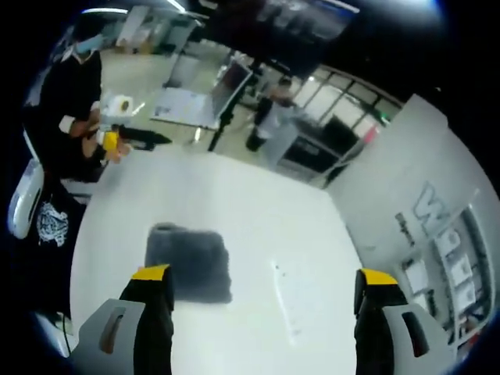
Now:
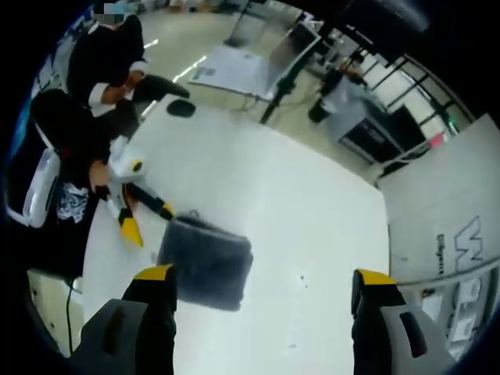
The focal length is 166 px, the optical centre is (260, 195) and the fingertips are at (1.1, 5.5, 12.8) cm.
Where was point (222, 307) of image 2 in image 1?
[214, 302]
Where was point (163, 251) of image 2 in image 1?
[149, 257]
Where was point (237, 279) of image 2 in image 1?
[223, 275]
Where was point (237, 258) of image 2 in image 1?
[218, 253]
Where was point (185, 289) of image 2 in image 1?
[177, 288]
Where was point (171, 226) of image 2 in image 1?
[152, 235]
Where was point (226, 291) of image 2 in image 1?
[215, 287]
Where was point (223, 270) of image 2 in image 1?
[209, 268]
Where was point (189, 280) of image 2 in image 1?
[179, 281]
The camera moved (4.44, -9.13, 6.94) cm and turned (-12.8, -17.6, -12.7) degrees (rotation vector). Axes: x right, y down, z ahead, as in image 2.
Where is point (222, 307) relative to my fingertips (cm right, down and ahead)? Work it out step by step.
Same point in image 1: (214, 302)
Lens distortion: too large to triangulate
Depth ≈ 26.8 cm
Right of the camera ≈ -7.6 cm
Down from the camera ≈ 22.3 cm
Offset = (right, down, depth) - fingertips = (-7.6, 22.3, 26.8) - (1.1, 5.5, 12.8) = (-8.7, 16.8, 14.0) cm
Is that point where the fingertips would close? no
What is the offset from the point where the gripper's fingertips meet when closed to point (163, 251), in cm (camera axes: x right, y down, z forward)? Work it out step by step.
Same point in image 1: (149, 257)
Lens distortion: large, but it has little effect on this depth
Without the rotation = (149, 257) rotated by (12.8, 17.6, 12.7) degrees = (209, 196)
Parallax in y = 196 - 251 = -55 px
Pixels from centre = 196 - 195 = 1 px
Depth = (focal length · move down - pixels from centre · move ahead) / parallax = (166 · (-9.13) - 1 · 6.94) / (-55) = (-1515.58 - 6.94) / (-55) = -1522.52 / (-55) = 27.7 cm
Right of the camera ≈ -19.3 cm
Down from the camera ≈ 11.2 cm
Offset = (right, down, depth) - fingertips = (-19.3, 11.2, 27.7) - (1.1, 5.5, 12.8) = (-20.4, 5.7, 14.9) cm
Is that point where the fingertips would close? no
